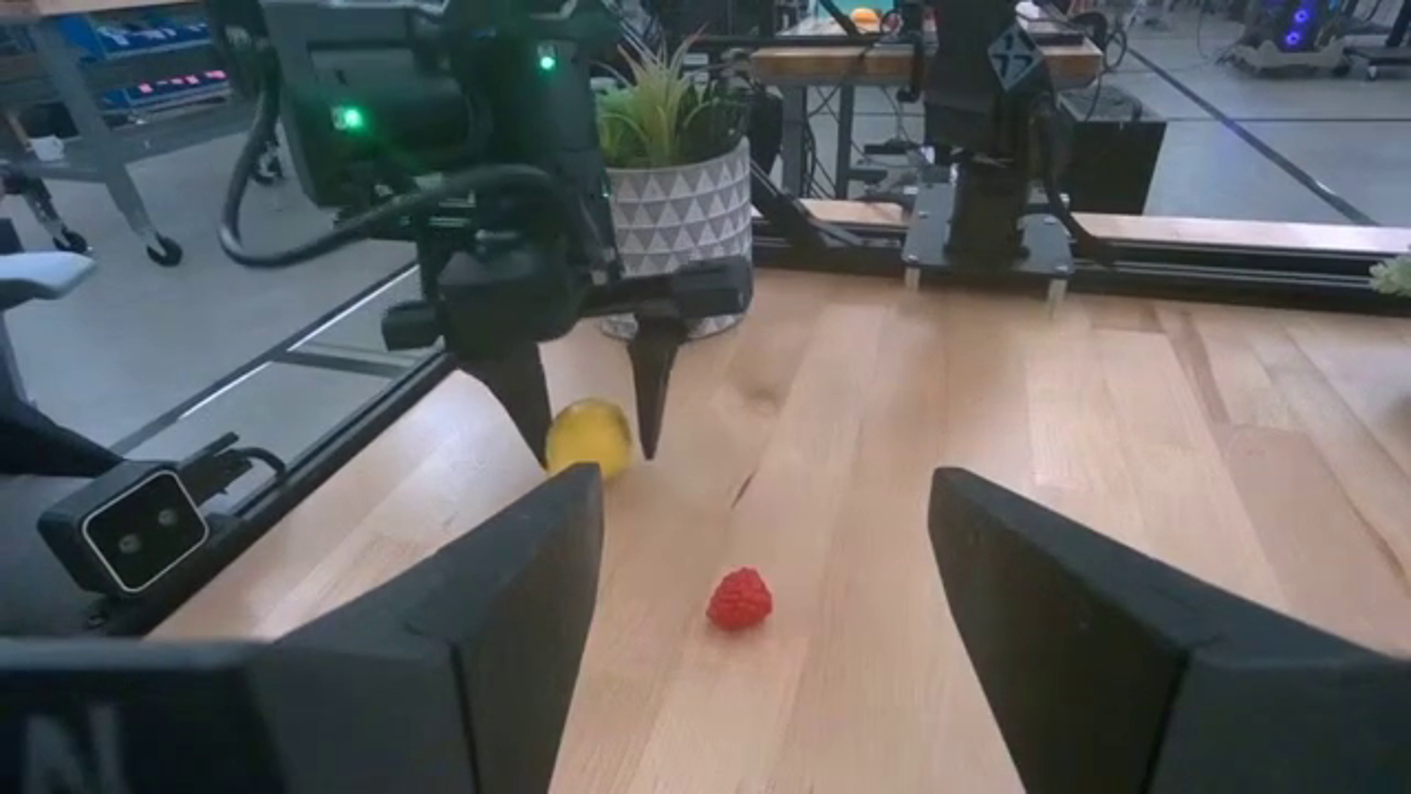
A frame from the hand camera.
Prompt: Relative to the red berry near [741, 603], how far left/right, up/down and forward/back is the lemon near [589, 433], using the camera's directions? Roughly is fine.
Response: left 74 mm; up 66 mm; forward 70 mm

Prompt: Quick check: is the red berry narrow enough for fingers that open to 10 mm?
Response: nope

